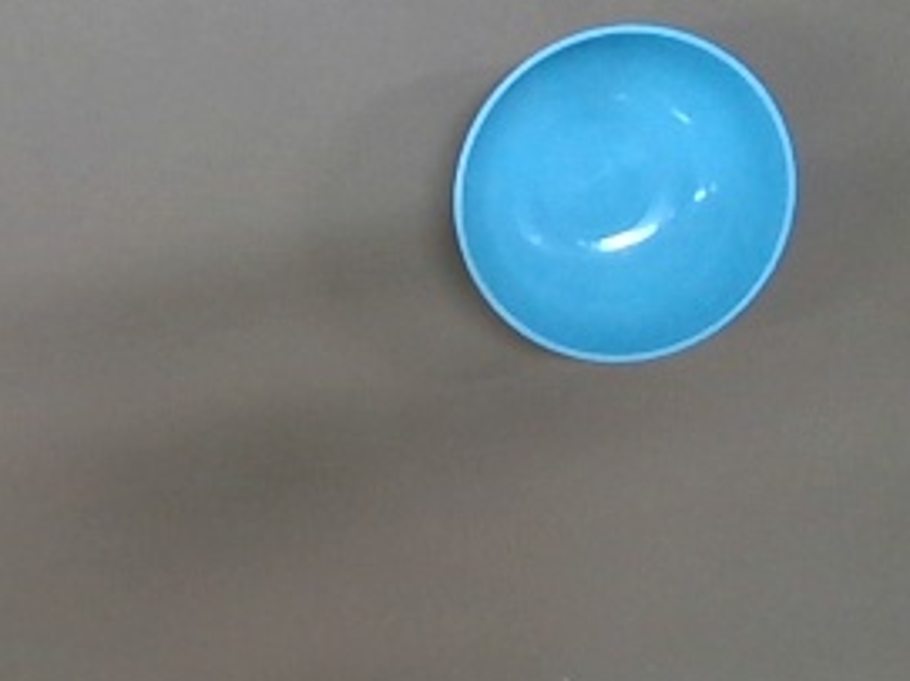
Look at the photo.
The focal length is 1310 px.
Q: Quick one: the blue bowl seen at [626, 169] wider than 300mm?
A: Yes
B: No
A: B
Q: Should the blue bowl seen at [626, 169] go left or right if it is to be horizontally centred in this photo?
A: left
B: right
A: A
